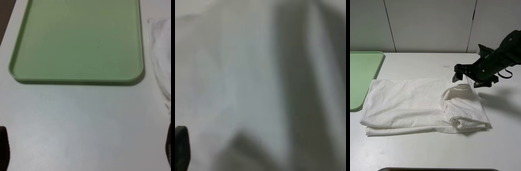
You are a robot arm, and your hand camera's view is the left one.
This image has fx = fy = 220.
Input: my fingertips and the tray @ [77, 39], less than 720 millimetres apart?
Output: yep
